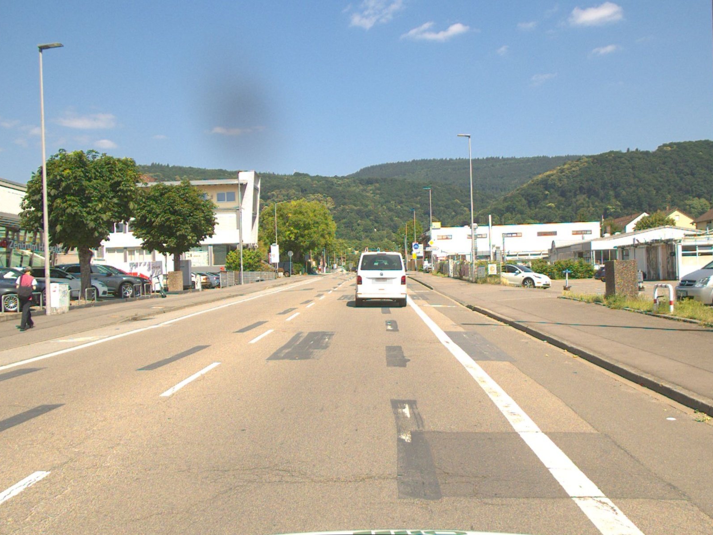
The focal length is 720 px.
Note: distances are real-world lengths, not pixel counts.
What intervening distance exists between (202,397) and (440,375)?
3278 millimetres

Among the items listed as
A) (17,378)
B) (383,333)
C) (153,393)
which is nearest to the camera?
(153,393)

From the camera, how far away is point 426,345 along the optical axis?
14.2 metres

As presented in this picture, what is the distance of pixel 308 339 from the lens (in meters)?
15.2

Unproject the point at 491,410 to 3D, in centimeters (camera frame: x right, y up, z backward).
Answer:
(144, -145, -764)

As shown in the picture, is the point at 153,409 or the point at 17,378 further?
the point at 17,378

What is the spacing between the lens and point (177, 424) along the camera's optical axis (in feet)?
23.4

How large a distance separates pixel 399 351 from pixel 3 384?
6.42 meters

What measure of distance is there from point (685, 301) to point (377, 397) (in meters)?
11.6

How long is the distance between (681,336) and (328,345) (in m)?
6.40

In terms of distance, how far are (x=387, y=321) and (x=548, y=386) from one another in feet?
35.0

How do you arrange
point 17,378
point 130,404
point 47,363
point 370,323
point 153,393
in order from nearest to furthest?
point 130,404 → point 153,393 → point 17,378 → point 47,363 → point 370,323

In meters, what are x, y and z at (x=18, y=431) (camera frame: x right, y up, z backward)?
(-3.33, -1.54, -7.17)

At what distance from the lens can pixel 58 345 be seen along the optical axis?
1766 centimetres

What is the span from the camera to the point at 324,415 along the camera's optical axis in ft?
24.1

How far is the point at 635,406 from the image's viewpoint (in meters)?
7.76

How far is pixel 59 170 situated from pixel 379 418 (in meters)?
26.8

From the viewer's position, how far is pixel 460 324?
18921 millimetres

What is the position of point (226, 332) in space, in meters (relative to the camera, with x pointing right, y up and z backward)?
(-3.21, -1.52, -17.87)

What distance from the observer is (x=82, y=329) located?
72.4 feet

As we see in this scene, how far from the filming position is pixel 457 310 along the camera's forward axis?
994 inches

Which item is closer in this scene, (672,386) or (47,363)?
(672,386)
